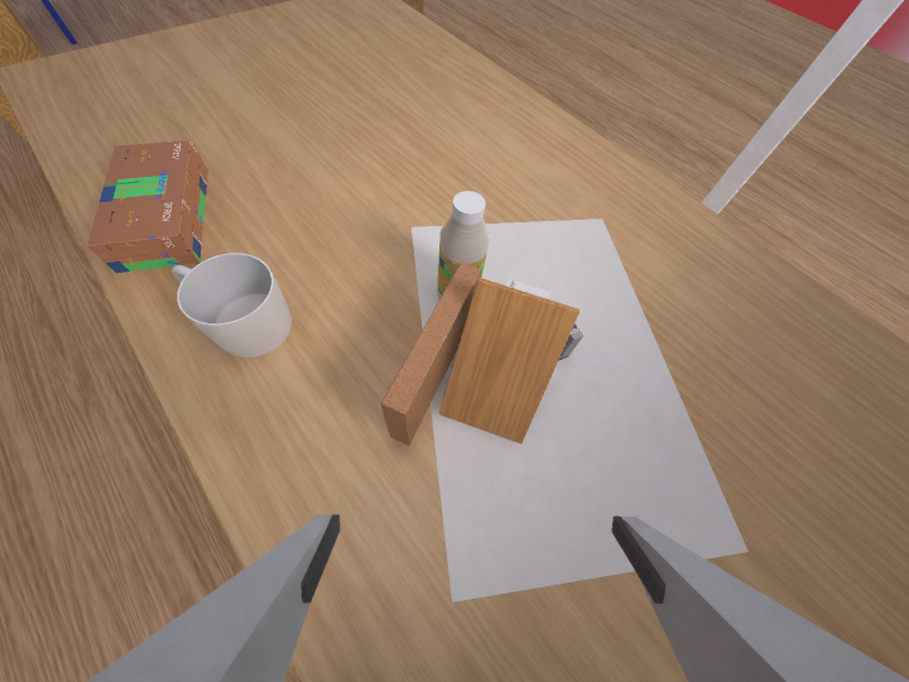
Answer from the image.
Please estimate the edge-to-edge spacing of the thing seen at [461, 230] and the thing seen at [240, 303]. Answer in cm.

Approximately 16.8 centimetres

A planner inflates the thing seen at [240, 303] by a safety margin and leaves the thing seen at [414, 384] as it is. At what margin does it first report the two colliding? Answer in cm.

Approximately 15.4 centimetres

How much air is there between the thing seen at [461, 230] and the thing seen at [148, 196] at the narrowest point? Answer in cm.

Approximately 29.1 centimetres

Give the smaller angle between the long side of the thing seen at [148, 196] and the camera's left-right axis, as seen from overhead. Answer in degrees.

Approximately 76°

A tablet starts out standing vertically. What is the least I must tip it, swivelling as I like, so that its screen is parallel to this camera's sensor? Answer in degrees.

Approximately 61°

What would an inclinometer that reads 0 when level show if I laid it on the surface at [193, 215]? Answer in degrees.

Approximately 90°

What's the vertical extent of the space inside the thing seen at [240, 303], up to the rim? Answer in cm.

Approximately 6.4 centimetres

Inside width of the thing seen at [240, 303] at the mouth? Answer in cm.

Approximately 8.2 centimetres

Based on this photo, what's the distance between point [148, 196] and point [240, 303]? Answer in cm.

Approximately 17.5 centimetres

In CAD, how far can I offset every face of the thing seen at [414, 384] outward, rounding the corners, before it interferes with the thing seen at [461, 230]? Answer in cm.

Approximately 1.0 centimetres

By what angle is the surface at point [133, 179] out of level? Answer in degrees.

Approximately 0°

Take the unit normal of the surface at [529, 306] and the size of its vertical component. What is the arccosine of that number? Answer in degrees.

Approximately 56°

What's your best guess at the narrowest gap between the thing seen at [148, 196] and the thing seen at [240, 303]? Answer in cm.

Approximately 4.9 centimetres

